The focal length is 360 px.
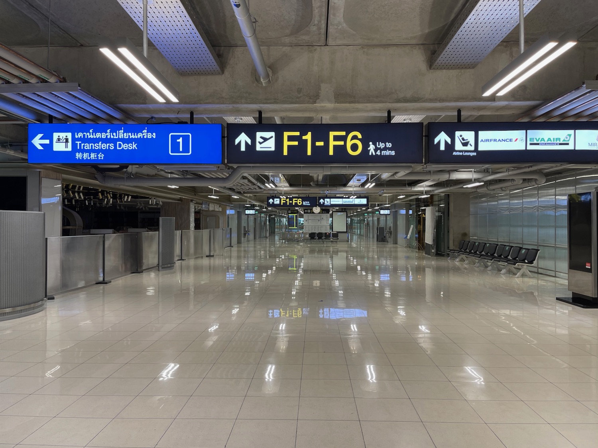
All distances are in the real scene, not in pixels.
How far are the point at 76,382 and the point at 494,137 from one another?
595 cm

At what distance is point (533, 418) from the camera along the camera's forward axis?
10.3ft

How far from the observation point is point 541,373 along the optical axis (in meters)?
4.10

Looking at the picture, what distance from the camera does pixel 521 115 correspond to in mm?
6273

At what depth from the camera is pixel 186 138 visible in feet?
16.8

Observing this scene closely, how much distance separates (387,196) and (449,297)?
20.2 meters

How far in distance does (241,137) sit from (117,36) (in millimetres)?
2385

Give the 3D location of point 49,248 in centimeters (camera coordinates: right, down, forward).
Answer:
(-588, 57, 838)

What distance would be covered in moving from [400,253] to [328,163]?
17906 mm

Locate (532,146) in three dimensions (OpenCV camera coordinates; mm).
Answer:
(3212, -1064, 4887)

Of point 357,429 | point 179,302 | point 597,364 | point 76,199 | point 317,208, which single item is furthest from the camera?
point 317,208

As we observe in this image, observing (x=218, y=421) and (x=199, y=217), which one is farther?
(x=199, y=217)

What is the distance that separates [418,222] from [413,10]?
70.2 feet

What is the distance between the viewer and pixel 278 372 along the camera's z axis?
4.05 meters

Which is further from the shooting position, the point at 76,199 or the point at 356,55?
the point at 76,199

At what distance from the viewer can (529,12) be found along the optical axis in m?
4.23

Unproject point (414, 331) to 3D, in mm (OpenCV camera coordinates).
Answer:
(1861, 1736, 5707)

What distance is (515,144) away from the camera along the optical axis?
4.88 metres

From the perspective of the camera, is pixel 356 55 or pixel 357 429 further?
pixel 356 55

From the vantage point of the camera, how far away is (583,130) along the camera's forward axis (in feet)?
16.0

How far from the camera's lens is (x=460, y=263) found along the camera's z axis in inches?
627

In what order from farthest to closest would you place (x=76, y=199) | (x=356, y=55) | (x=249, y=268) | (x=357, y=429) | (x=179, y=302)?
(x=76, y=199) → (x=249, y=268) → (x=179, y=302) → (x=356, y=55) → (x=357, y=429)

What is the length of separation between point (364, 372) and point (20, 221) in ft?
21.8
